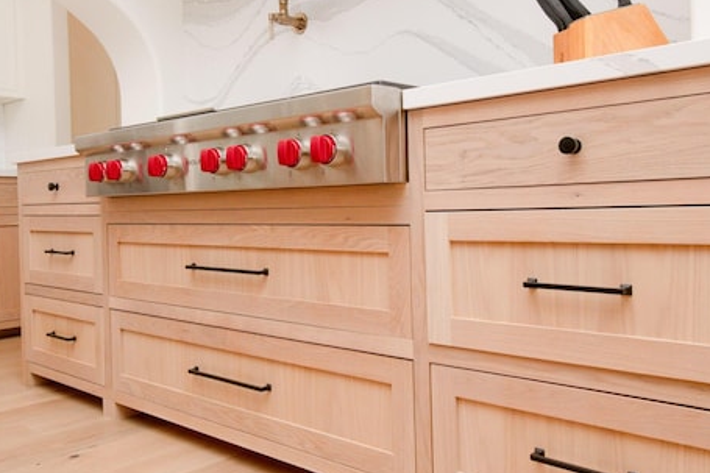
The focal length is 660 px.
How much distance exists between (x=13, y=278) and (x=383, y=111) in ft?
9.36

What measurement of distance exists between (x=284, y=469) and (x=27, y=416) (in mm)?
948

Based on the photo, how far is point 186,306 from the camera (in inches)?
66.7

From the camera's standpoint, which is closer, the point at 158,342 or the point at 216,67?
the point at 158,342

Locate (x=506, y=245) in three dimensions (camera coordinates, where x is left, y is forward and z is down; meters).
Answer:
(-0.25, 1.12, 0.01)

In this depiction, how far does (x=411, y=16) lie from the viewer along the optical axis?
1.79 m

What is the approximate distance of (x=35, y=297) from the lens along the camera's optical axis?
88.9 inches

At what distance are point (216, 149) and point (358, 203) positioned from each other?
1.25ft

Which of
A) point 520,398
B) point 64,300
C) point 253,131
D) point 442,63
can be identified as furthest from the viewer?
point 64,300

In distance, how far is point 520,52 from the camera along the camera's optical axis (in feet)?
5.24

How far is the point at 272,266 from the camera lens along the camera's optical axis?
1473 millimetres

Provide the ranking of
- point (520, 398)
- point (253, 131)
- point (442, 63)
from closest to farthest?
1. point (520, 398)
2. point (253, 131)
3. point (442, 63)

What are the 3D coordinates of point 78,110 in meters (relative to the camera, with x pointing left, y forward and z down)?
(1.79, 4.12, -0.82)

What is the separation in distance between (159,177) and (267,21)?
0.80 m

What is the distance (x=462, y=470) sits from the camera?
119 centimetres

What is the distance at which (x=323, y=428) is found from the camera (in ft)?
4.59

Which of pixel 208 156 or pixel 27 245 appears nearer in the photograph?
pixel 208 156

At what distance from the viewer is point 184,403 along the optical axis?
5.62 feet

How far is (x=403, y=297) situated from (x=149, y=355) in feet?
2.96

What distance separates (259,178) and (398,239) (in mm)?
354

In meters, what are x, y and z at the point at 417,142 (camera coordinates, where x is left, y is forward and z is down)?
(-0.11, 1.22, -0.17)

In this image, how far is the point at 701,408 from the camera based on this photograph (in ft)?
3.11

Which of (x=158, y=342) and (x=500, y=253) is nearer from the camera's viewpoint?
(x=500, y=253)
